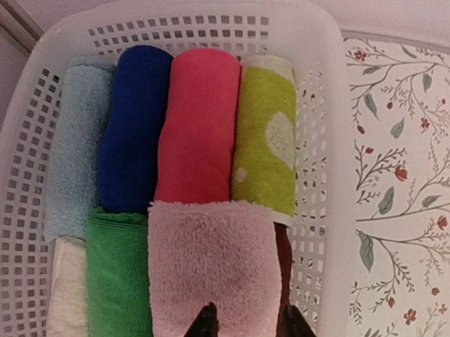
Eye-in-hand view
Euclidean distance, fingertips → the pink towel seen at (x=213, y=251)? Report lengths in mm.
36 mm

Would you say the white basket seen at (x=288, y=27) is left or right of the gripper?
right

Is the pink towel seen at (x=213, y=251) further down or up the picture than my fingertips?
up

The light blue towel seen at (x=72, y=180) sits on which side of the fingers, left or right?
left

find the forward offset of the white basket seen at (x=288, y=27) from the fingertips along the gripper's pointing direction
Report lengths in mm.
152 mm

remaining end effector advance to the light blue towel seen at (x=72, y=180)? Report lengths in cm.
10.4 cm

